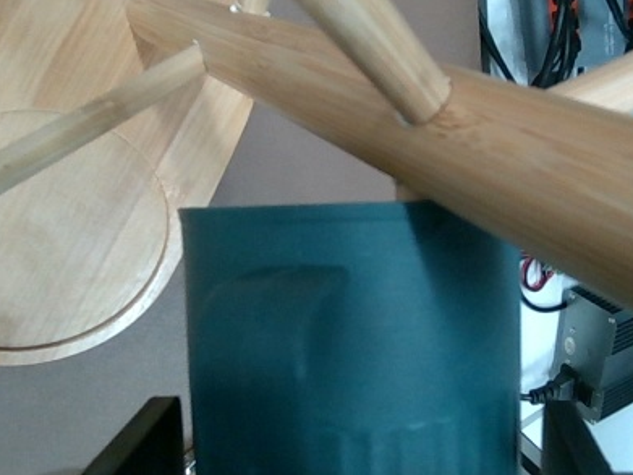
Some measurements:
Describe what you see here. A dark teal object is close to the camera between black gripper fingers, with a wooden rack of round rods above it, a light wooden piece with a circular groove to the left, and electrical equipment with cables to the right.
Camera-to-spot at pixel column 378, row 15 range, in cm? 8.3
Depth reading at the spot at pixel column 331, row 57, in cm? 13.6
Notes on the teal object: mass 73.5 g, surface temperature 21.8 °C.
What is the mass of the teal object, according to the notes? The notes give its mass as 73.5 g.
Camera-to-spot at pixel column 177, row 73 range, in cm? 20.2
Which is at less depth: the cup near column 348, row 355 or the spot at pixel column 68, row 125? cup near column 348, row 355
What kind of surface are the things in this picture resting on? They are on a plain, flat grey surface.
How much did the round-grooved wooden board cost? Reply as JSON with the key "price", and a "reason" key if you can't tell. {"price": null, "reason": "The photo doesn't show what the wooden board cost."}
